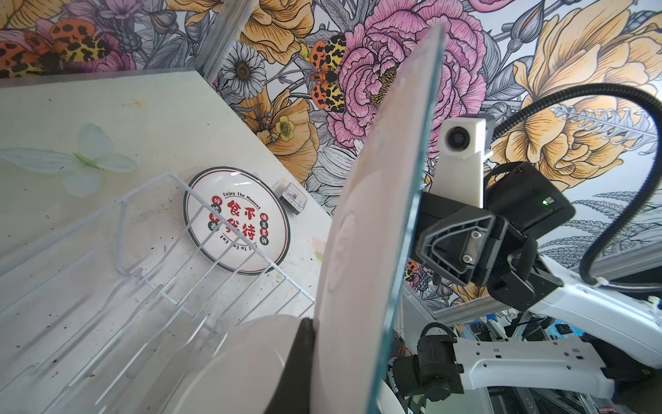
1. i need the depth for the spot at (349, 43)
I'd say 20.3 in.
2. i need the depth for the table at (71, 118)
I'd say 12.5 in.
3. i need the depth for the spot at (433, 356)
I'd say 16.8 in.
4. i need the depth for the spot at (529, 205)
I'd say 10.1 in.
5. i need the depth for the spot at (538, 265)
I'd say 12.1 in.
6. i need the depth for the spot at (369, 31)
I'd say 19.5 in.
